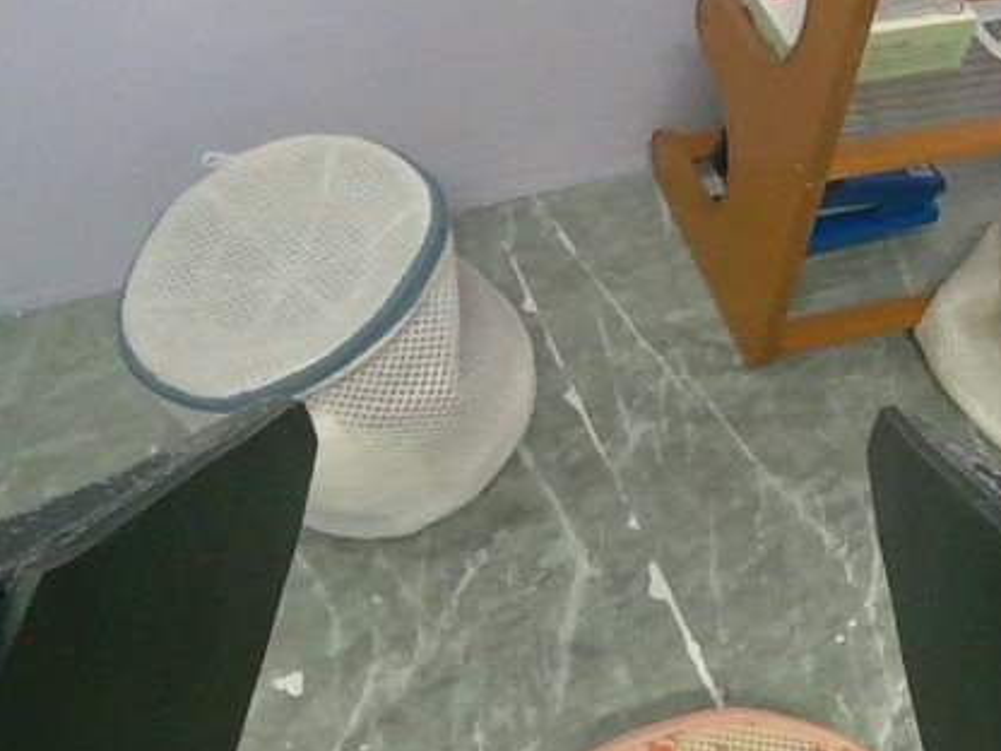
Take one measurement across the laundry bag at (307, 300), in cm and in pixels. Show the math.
Physical size ≈ 20.7 cm
Opposite edges: (192, 185), (486, 479)
Size in the image = √((486 - 192)² + (479 - 185)²) = 416 px
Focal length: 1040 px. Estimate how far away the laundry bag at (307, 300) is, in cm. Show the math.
Depth = focal length · physical size / size in the image = 1040 · 20.7 / 416 = 51.8 cm
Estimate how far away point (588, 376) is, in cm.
59.6
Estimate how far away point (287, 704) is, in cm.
46.4
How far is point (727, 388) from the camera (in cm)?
59.9
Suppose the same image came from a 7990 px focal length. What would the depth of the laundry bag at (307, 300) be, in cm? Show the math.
Depth = focal length · physical size / size in the image = 7990 · 20.7 / 416 = 397.6 cm
